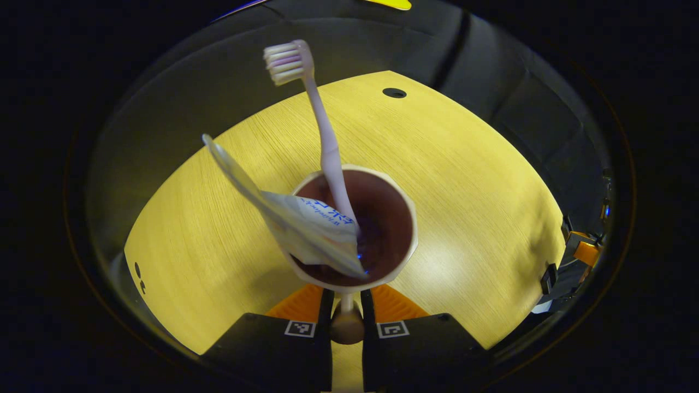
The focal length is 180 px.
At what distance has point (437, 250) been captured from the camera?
0.190m

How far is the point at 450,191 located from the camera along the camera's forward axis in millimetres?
222

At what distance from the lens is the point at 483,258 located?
18.1 cm

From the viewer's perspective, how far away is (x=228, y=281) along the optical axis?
0.170m

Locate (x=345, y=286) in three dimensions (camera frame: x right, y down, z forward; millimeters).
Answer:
(-1, 49, 78)

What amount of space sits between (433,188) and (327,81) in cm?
36.3

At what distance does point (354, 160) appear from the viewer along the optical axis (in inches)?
9.52

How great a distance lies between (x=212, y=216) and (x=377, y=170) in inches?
10.24

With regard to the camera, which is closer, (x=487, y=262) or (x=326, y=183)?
(x=326, y=183)

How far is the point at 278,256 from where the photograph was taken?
188 mm

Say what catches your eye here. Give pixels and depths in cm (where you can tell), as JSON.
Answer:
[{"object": "pale toothbrush", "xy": [322, 125], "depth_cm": 8.6}, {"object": "white toothpaste tube", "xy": [283, 213]}, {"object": "tan cup", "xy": [377, 228], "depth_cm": 13.1}, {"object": "desktop", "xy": [480, 180], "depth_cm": 22.9}]

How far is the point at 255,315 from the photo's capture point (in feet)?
0.208

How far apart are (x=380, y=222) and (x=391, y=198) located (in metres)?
0.031

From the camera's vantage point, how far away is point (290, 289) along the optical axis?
0.172 metres

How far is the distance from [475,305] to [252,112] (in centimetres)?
54.8

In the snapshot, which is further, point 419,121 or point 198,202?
point 419,121

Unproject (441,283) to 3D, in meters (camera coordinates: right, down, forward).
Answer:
(0.116, 0.116, 0.173)

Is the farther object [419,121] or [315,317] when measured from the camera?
[419,121]
